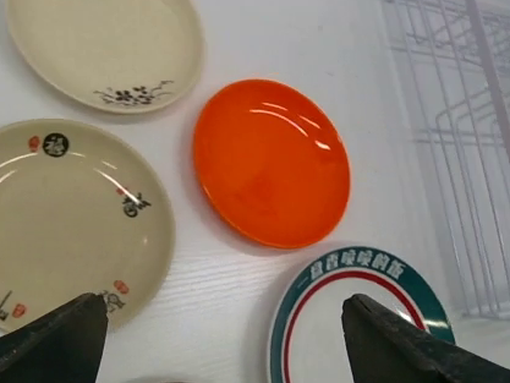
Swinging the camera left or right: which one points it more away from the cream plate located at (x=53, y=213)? right
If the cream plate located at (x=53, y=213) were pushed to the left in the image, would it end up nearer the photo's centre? no
